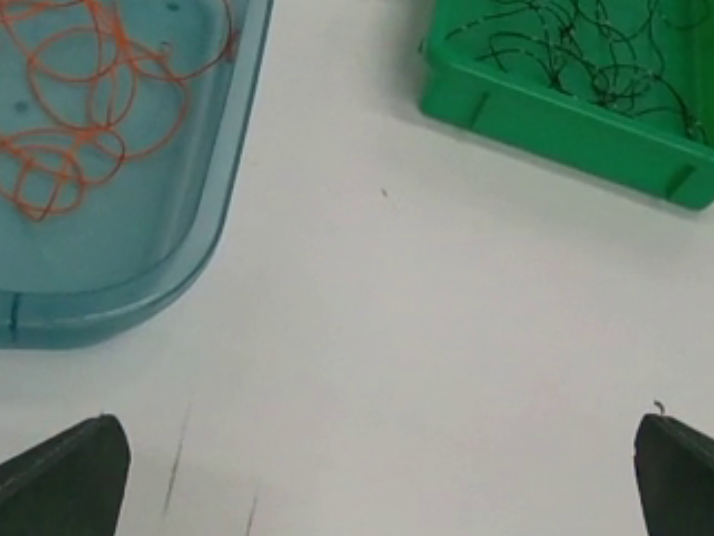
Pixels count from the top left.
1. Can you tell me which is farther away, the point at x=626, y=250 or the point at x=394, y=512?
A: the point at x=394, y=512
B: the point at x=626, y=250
B
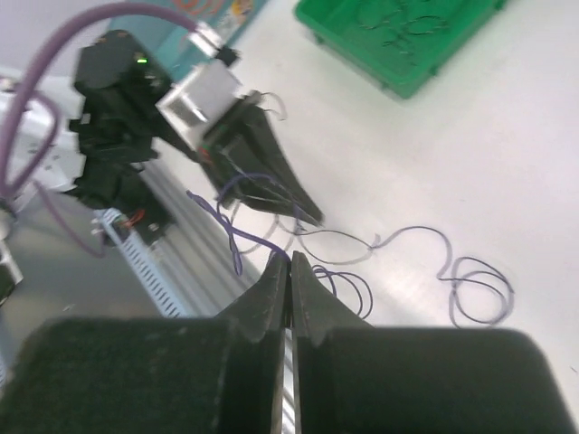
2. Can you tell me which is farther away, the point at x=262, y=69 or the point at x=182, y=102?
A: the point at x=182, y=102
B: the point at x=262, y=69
B
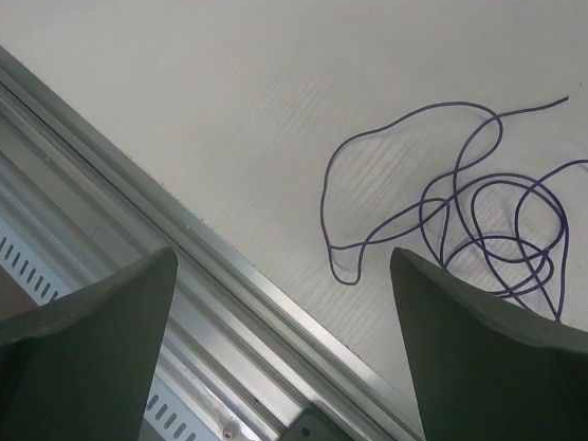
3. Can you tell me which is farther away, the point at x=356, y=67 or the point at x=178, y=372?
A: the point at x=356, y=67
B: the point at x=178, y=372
B
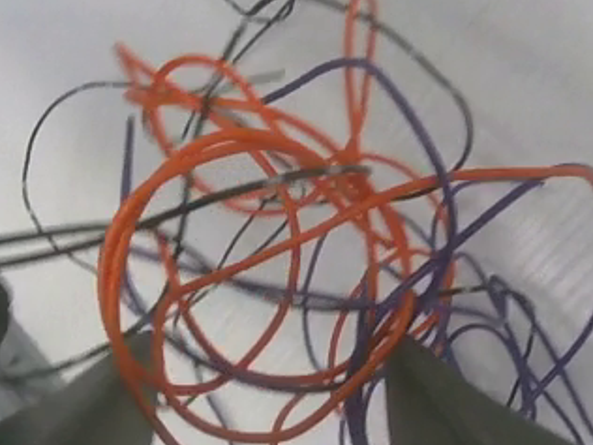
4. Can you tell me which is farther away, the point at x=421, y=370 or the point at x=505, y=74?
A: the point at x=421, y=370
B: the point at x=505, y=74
B
